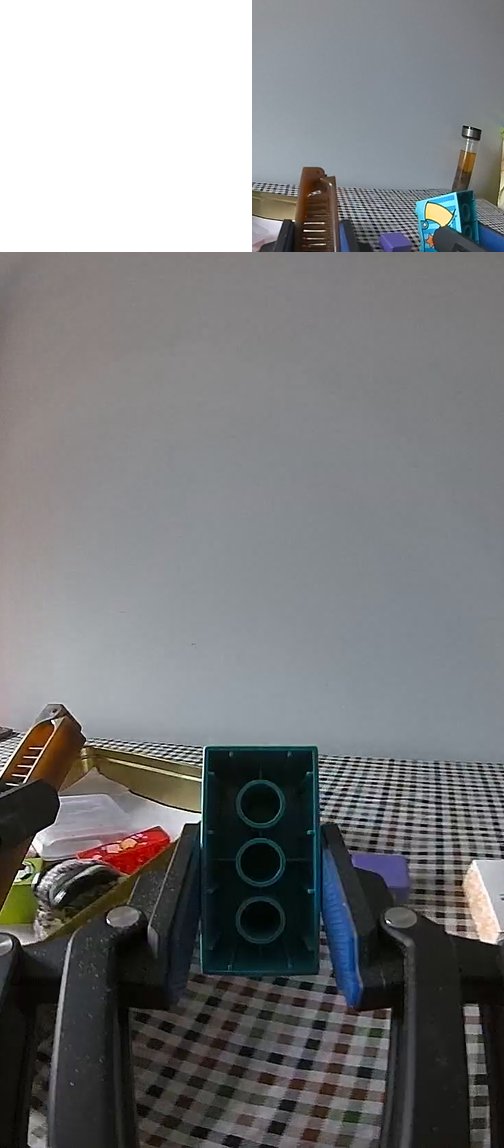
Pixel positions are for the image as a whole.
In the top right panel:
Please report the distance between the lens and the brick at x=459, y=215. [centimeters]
13.2 cm
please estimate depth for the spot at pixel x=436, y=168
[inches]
23.6 in
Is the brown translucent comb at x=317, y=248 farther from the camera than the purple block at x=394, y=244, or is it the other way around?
the purple block
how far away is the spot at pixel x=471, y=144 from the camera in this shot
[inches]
22.3 in
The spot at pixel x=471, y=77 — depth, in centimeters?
63.0 cm
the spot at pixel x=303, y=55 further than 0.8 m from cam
nope
